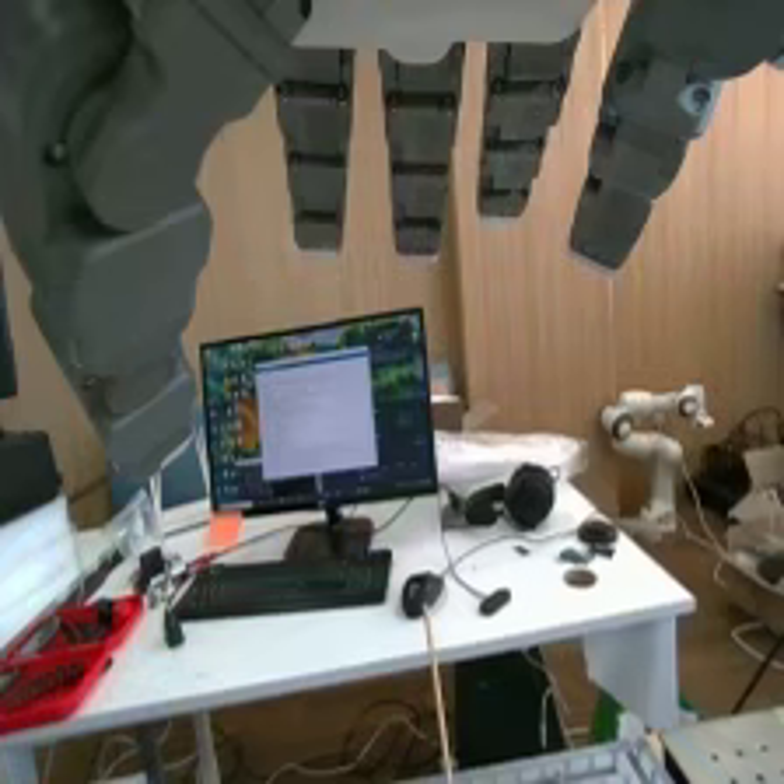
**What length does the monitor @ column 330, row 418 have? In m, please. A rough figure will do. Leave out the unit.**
0.53

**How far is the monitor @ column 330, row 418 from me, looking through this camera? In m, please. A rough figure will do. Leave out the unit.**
1.12

